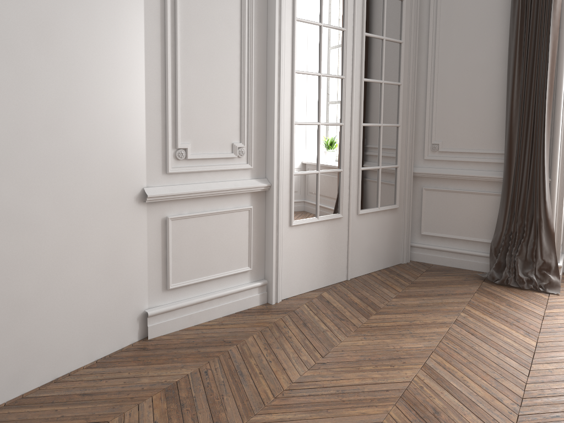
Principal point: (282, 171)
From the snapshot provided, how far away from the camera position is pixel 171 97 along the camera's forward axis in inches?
104

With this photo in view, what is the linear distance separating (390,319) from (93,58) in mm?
2187

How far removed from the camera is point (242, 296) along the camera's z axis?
119 inches

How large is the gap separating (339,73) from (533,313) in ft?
6.59

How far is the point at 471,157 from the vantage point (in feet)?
13.0

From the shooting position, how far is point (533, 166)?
3.60 m

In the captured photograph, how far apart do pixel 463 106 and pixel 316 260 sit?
1.77 meters

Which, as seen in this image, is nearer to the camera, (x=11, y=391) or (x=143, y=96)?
(x=11, y=391)

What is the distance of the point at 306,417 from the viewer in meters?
1.93

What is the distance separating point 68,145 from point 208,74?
0.92 m

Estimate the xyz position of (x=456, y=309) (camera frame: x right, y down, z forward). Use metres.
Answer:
(1.11, 0.88, 3.10)

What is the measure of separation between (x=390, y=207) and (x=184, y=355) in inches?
84.6

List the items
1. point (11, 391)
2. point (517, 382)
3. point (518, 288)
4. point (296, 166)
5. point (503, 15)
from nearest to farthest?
point (11, 391)
point (517, 382)
point (296, 166)
point (518, 288)
point (503, 15)

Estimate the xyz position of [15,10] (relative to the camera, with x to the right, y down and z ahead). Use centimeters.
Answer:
(-107, -64, 195)

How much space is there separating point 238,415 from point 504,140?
2.94 metres

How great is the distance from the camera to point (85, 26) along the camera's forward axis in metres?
2.21

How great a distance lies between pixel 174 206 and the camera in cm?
270

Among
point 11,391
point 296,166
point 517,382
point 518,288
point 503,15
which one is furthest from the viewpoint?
point 503,15

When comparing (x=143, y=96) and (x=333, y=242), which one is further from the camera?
(x=333, y=242)

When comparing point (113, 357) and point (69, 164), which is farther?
point (113, 357)

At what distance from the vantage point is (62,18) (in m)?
2.12

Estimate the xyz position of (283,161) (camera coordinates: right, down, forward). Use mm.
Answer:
(9, -66, 3130)

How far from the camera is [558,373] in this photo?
2.31 metres
